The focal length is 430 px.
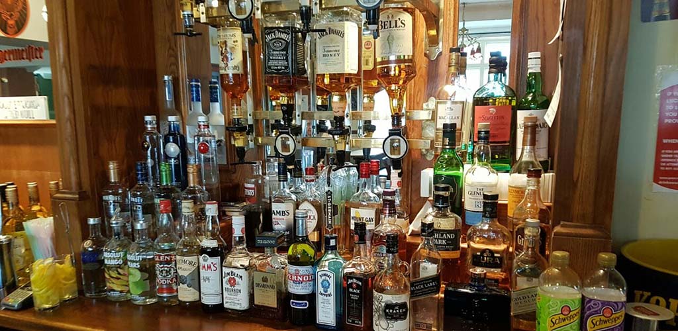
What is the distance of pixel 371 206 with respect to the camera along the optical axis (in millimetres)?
1254

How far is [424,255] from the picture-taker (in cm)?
109

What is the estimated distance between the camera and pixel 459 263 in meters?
1.19

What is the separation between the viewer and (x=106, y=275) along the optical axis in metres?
1.28

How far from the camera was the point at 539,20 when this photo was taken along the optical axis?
4.15 ft

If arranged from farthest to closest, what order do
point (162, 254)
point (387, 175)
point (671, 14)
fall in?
1. point (387, 175)
2. point (162, 254)
3. point (671, 14)

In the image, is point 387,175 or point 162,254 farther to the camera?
point 387,175

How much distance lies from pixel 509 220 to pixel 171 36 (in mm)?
1298

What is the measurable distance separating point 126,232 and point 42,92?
3.64 feet

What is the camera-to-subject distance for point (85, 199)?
135 centimetres

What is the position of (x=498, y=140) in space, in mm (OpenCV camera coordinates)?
(462, -72, 1244)

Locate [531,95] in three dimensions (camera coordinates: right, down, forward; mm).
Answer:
(555, -201, 1236)

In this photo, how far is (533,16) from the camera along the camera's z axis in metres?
1.27

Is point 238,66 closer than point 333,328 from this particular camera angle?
No

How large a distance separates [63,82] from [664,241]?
66.5 inches

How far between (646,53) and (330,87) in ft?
2.61

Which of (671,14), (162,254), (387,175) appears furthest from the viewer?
(387,175)

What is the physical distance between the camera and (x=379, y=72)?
127 cm

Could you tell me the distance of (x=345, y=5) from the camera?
122 centimetres

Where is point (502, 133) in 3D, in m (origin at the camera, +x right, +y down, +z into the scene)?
(0.47, -0.09, 1.23)

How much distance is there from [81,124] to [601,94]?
141 cm

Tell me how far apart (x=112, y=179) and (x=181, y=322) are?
511mm

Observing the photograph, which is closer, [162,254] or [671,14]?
[671,14]
